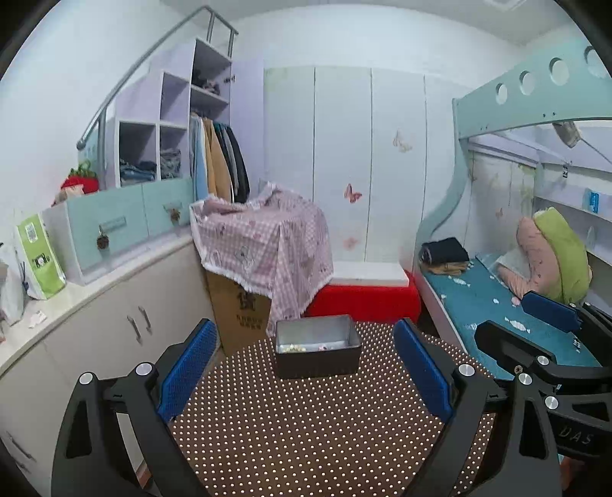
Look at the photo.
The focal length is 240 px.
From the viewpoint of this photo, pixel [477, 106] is 906mm away.
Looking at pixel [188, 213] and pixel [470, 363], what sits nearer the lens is pixel [470, 363].
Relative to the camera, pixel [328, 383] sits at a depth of 366mm.
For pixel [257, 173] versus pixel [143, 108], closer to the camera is pixel [143, 108].
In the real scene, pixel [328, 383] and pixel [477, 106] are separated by 1563mm, point to point.
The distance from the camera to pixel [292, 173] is 1604mm.
